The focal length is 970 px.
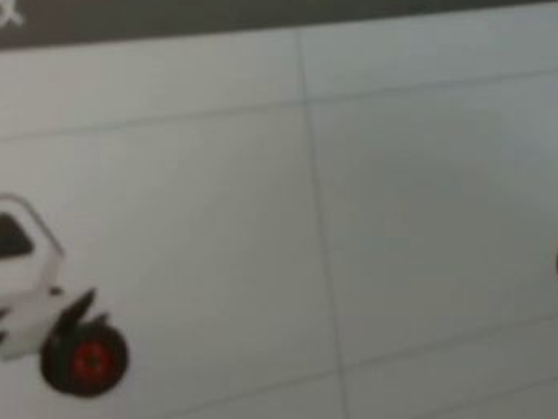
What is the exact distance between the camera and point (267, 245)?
0.102 metres

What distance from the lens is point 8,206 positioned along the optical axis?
9.7 centimetres

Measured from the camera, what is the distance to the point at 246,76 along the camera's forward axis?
10.3 centimetres

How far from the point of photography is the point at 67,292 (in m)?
0.099

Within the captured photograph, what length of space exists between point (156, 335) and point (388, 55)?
0.127 feet

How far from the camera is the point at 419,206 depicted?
107 millimetres

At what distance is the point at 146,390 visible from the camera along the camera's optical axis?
0.101 metres

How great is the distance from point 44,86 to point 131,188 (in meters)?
0.013

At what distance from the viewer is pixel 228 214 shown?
10.1 centimetres

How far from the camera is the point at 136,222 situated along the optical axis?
0.100 meters

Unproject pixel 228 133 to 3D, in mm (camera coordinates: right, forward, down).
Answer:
(-5, 102, -8)

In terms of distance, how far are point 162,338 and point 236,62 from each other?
0.030 m

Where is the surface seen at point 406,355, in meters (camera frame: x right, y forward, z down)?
(0.014, 0.107, 0.016)

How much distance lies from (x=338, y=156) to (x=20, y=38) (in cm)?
3.3

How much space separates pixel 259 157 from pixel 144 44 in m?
0.016

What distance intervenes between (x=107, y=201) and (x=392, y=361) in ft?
0.115

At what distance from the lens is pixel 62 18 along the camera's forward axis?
0.319 feet

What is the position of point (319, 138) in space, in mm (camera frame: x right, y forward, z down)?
(4, 103, -8)
